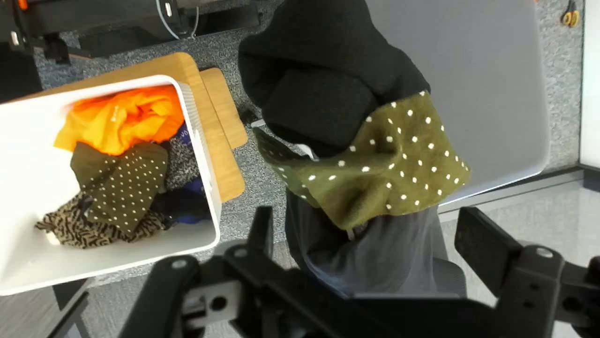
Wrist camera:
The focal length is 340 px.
So how far away from us is the surface at column 422, row 257 in this picture? -> Around 30.1 cm
So how far away from us is the surface at column 401, row 54 in this picture? -> Around 24.6 cm
So how far away from us is the orange cloth located at column 135, row 118 in this picture? -> Around 60.5 cm
So how far away from us is the surface at column 90, row 318 in this picture? -> Around 144.4 cm
